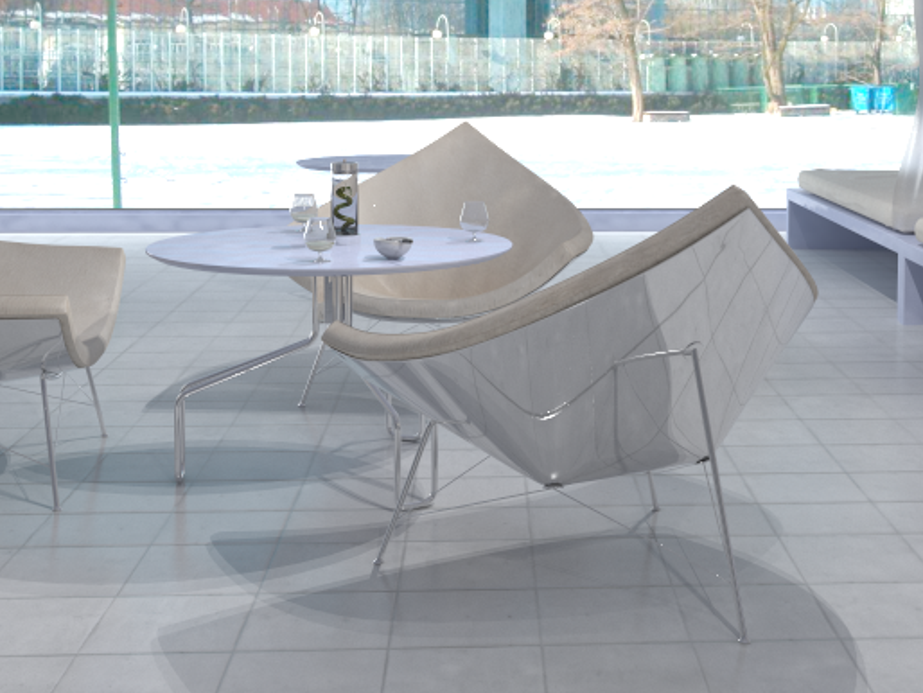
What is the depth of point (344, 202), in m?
3.631
